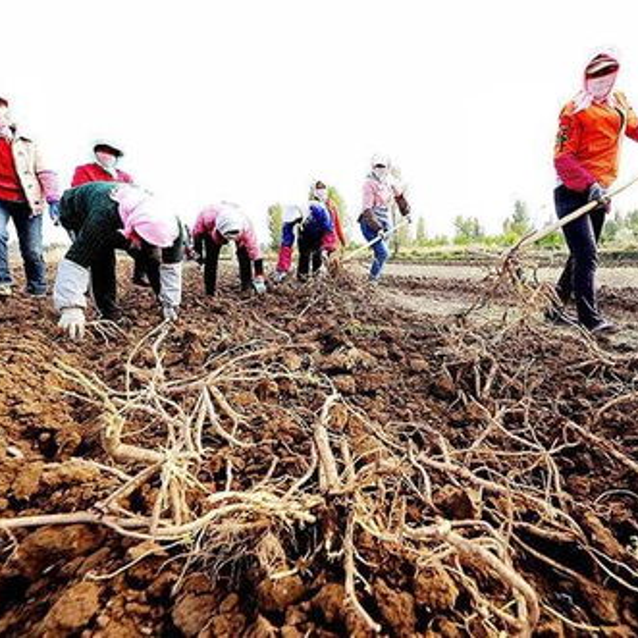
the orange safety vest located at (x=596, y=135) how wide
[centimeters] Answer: 49.2 cm
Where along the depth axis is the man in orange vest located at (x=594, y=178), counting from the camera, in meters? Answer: 3.434 m
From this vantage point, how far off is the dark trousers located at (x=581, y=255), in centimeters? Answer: 339.4 cm
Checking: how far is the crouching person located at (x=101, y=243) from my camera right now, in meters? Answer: 3.227 m
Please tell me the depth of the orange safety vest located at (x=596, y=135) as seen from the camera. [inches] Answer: 133.7 in
